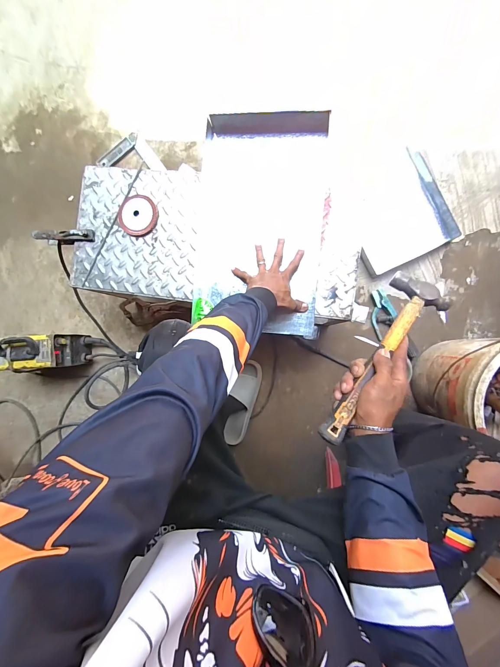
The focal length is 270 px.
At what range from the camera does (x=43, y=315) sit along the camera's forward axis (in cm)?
101.9

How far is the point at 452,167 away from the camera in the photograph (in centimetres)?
83.3

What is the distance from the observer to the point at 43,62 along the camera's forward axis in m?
1.012

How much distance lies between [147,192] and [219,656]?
29.45 inches

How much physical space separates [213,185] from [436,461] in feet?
2.196

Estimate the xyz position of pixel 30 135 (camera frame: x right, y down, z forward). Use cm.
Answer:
(-82.7, -74.5, 102.3)

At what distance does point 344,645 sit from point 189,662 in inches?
5.33

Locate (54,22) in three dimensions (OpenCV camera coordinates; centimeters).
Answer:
(-74.6, -118.5, 103.8)

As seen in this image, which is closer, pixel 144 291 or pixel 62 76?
pixel 144 291

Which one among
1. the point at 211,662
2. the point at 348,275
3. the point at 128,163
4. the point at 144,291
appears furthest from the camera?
the point at 128,163

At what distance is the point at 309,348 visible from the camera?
88.3 cm

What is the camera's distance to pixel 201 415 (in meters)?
0.270

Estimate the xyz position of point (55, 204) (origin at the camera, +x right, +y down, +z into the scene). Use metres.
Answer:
(-0.736, -0.487, 1.031)

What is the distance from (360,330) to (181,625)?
2.650 feet

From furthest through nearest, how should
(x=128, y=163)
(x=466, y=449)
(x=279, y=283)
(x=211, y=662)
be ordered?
(x=128, y=163) → (x=279, y=283) → (x=466, y=449) → (x=211, y=662)

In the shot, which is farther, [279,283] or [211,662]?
[279,283]

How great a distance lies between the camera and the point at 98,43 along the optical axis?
39.44 inches

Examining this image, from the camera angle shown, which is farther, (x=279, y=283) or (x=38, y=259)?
(x=38, y=259)

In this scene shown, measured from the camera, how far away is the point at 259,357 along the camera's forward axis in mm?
889

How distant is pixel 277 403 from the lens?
2.958 ft

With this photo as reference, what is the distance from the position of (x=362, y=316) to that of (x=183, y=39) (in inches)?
44.63

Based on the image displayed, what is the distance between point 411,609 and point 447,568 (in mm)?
101

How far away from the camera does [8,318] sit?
1.033 m
